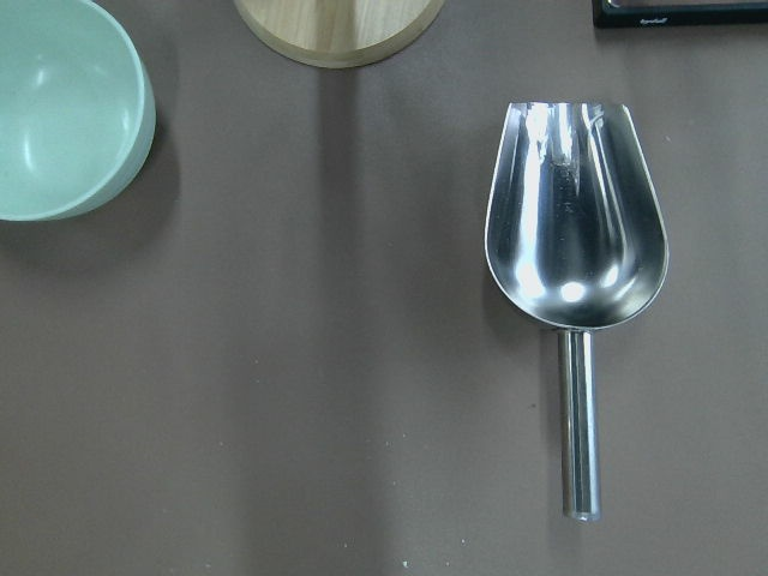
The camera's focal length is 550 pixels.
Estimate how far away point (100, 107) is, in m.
0.360
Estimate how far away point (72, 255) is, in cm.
35.9
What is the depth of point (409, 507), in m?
0.333
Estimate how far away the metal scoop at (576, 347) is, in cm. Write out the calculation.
Physical span ≈ 23.5 cm
Edge pixels: (576, 103), (576, 519)
Span in pixels = 519 − 103 = 416 px
Depth = focal length × physical span ÷ span in pixels = 550 × 23.5 ÷ 416 = 31.1 cm
